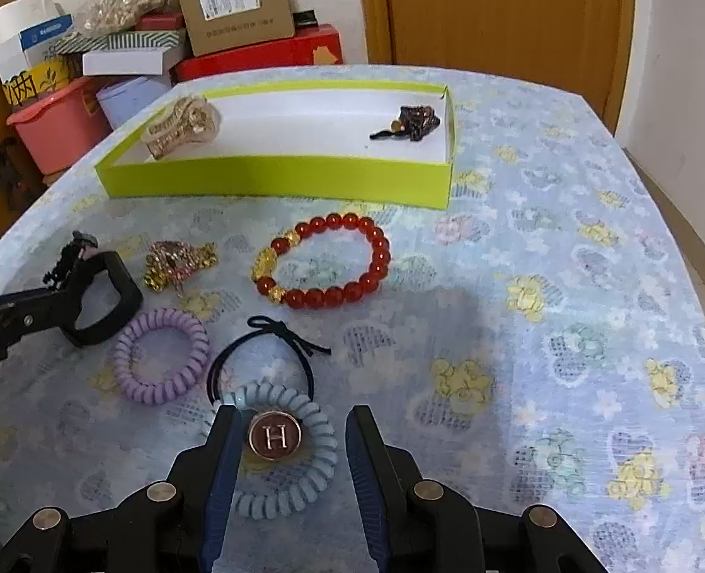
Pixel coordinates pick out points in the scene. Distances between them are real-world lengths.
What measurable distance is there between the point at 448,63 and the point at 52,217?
1049 mm

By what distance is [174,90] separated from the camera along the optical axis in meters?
0.495

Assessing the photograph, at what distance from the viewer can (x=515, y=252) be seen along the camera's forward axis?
0.209 m

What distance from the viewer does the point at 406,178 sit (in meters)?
0.223

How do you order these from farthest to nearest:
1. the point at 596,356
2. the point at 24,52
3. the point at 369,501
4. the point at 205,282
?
the point at 24,52, the point at 205,282, the point at 596,356, the point at 369,501

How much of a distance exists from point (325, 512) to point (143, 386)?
98mm

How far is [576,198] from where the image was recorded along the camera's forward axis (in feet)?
0.803

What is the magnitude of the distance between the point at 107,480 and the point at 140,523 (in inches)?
3.97

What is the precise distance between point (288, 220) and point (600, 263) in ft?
0.642

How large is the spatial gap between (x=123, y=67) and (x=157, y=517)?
3.027ft

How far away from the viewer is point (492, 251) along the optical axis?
0.209m

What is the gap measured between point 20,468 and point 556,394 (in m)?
0.258

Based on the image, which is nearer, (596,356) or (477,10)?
(596,356)

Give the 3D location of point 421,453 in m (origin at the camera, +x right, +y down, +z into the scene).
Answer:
(0.028, 0.062, 0.137)

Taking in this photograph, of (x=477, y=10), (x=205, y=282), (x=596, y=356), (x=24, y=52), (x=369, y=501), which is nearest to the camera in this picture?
(x=369, y=501)

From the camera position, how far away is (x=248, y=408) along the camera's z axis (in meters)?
0.140

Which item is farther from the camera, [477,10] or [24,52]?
[477,10]

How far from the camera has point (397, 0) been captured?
811 mm

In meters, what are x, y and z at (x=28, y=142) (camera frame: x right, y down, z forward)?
(-0.783, -0.391, 0.667)

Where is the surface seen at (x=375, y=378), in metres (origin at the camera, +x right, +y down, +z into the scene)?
(0.010, 0.038, 0.160)

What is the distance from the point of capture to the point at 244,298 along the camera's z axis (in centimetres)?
19.4

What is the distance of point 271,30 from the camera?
2.450ft
